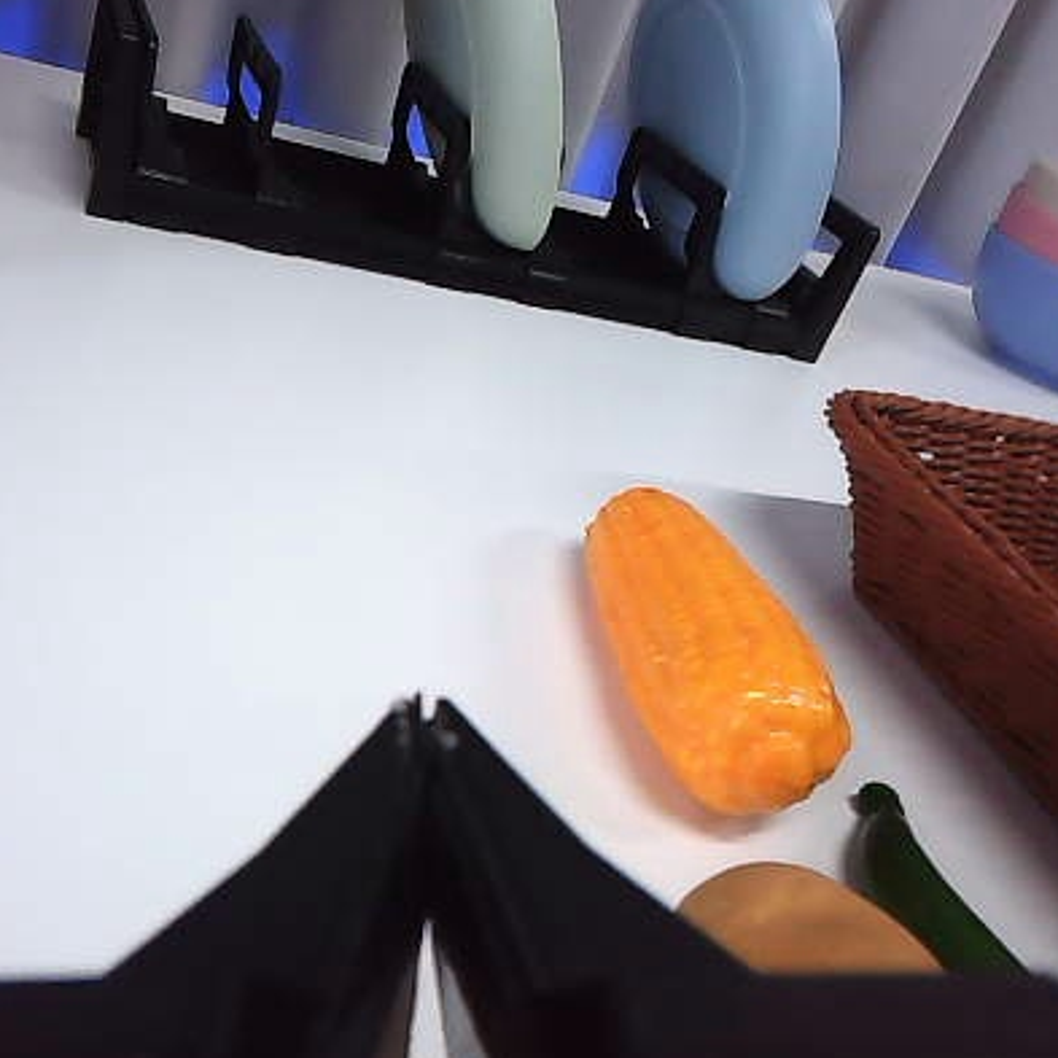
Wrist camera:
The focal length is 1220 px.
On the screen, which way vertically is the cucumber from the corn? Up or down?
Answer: Down.
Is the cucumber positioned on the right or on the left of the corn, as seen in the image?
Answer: Right.
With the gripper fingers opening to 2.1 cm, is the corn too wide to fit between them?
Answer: Yes.
